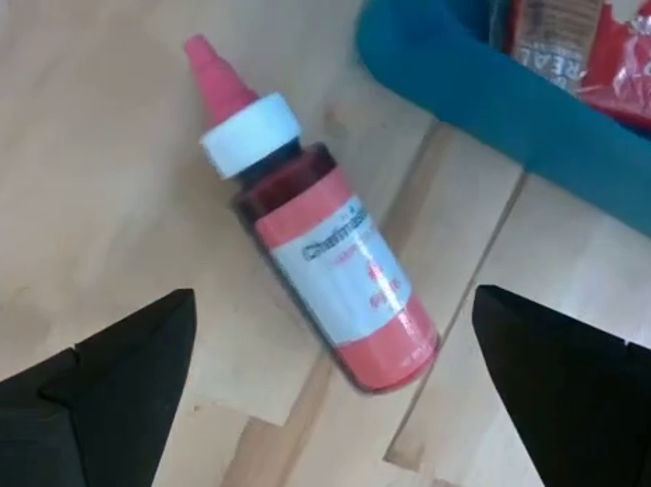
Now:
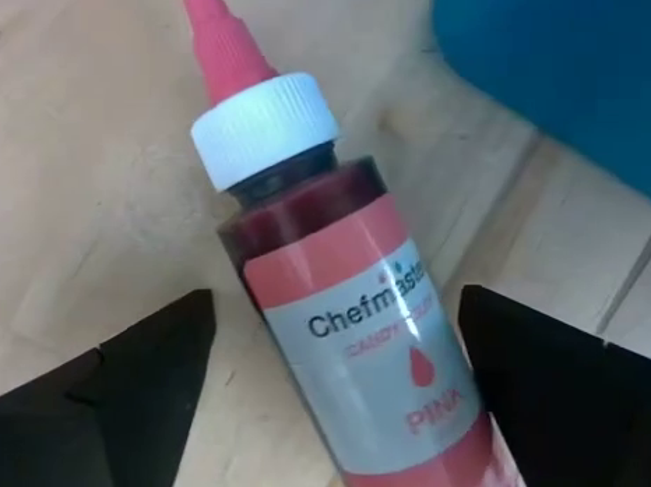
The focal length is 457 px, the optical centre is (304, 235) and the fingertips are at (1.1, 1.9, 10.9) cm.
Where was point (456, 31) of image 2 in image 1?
[375, 50]
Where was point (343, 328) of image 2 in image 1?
[323, 252]
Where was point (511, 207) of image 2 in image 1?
[421, 172]
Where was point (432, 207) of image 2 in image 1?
[367, 173]
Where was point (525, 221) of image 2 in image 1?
[431, 181]
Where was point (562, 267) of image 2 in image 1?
[457, 212]
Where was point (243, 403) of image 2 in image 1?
[252, 321]
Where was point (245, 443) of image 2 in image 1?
[256, 348]
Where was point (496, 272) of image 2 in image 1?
[413, 219]
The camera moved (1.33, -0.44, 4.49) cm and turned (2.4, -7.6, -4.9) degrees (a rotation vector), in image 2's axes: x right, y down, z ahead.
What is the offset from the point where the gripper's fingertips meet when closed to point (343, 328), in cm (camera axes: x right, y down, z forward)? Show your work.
In image 1: (323, 252)
Lens distortion: small
Without the rotation = (323, 252) rotated by (-2.4, 7.6, 4.9) degrees = (382, 276)
Disparity in y = 276 − 328 = -52 px
Pixels from centre = 276 − 235 = 41 px
Depth = (focal length × move down − pixels from centre × move ahead) ÷ disparity = (457 × (-0.44) − 41 × 4.49) ÷ (-52) = (-201.08 − 184.09) ÷ (-52) = -385.17 ÷ (-52) = 7.4 cm
Right of the camera = (x − centre x) × depth ÷ focal length = (343 − 304) × 7.4 ÷ 457 = 0.6 cm
Down from the camera = (y − centre y) × depth ÷ focal length = (328 − 235) × 7.4 ÷ 457 = 1.5 cm
Offset = (right, down, depth) − fingertips = (0.6, 1.5, 7.4) − (1.1, 1.9, 10.9) = (-0.5, -0.4, -3.5) cm
Between the fingers? maybe
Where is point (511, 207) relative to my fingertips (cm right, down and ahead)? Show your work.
In image 1: (421, 172)
Lens distortion: small, but the parallax is too slight for a reliable depth
Estimated depth ≈ 11.5 cm
Right of the camera = (x − centre x) × depth ÷ focal length = (511 − 304) × 11.5 ÷ 457 = 5.2 cm
Down from the camera = (y − centre y) × depth ÷ focal length = (207 − 235) × 11.5 ÷ 457 = -0.7 cm
Offset = (right, down, depth) − fingertips = (5.2, -0.7, 11.5) − (1.1, 1.9, 10.9) = (4.1, -2.6, 0.6) cm
Between the fingers? no
